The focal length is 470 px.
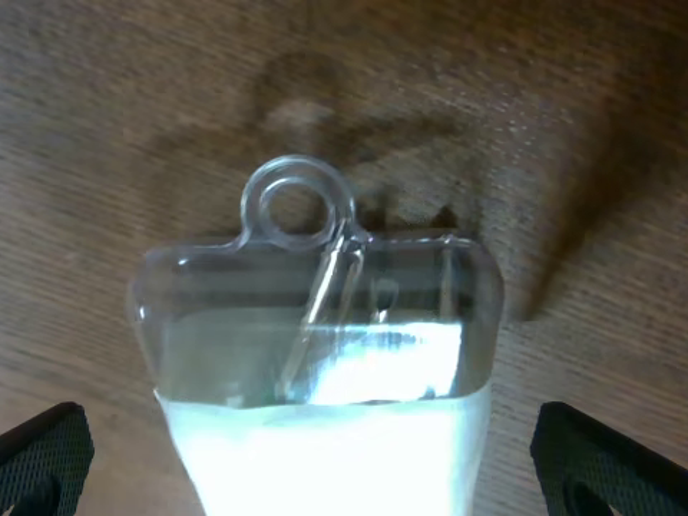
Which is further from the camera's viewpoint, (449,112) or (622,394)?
(622,394)

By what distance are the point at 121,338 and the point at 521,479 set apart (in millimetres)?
123

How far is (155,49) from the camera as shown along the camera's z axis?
8.4 cm

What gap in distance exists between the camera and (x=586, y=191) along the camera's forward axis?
0.310 feet

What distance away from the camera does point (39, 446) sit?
0.243ft

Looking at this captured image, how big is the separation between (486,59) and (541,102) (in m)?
0.013

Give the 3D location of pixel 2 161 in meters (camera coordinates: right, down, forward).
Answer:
(-0.076, -0.022, 0.097)

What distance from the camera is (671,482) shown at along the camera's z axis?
0.215 ft

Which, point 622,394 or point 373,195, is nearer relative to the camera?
point 373,195

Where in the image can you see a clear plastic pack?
(317, 330)

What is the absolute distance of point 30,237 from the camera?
0.107 m

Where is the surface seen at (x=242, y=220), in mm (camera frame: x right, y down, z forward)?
(-22, -8, 99)

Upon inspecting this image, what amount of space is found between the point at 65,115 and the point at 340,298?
0.223 feet

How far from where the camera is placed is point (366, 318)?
0.087 meters

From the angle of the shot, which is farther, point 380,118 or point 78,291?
point 78,291

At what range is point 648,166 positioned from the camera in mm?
91

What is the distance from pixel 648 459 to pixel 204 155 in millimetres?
92

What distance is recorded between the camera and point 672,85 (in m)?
0.084
